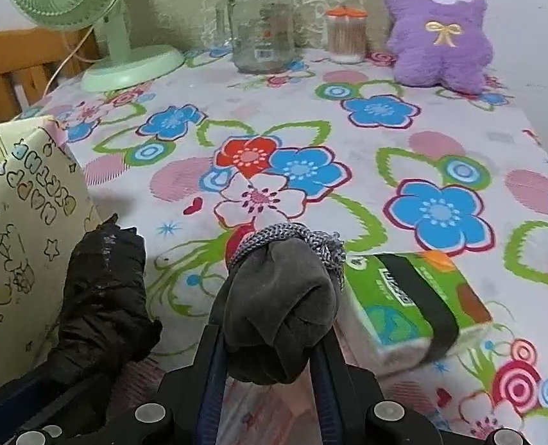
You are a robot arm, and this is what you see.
Q: depth check: the surface at [512, 214] vs the surface at [244, 122], which is farther
A: the surface at [244, 122]
Q: So how far away from us is the surface at [536, 72] in this picture? A rough figure will do.
A: 50 centimetres
Q: Roughly how far is the surface at [244, 122] from the surface at [512, 214] in the actual scene? A rough figure will do.
A: 26 centimetres
Q: Depth to the surface at [238, 122], please. A rough figure will do.
A: 39 centimetres
Q: Find the depth of the surface at [193, 137]. A rough figure will do.
A: 37 centimetres
Q: quick q: the surface at [400, 439] under 17 centimetres from the cam? (yes/no)
A: yes
